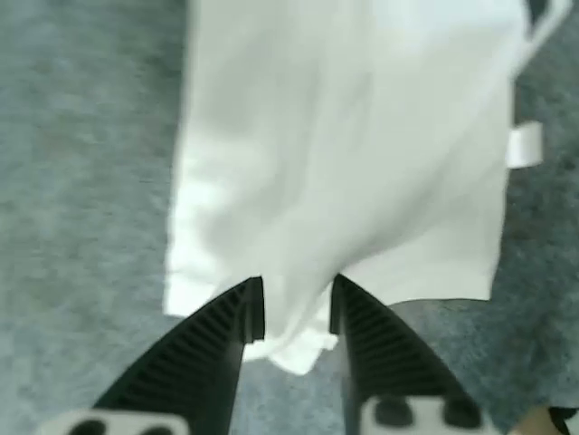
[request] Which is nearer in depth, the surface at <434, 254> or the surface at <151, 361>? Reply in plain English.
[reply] Looking at the surface at <434, 254> and the surface at <151, 361>, what sits nearer the lens is the surface at <151, 361>.
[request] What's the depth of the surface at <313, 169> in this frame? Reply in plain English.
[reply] The distance between the lens and the surface at <313, 169> is 172 mm.
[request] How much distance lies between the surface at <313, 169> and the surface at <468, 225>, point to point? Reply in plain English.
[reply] Between the surface at <313, 169> and the surface at <468, 225>, the distance is 72 mm.
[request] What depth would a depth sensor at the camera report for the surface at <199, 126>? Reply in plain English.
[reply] Measured from the camera, the surface at <199, 126> is 181 mm away.
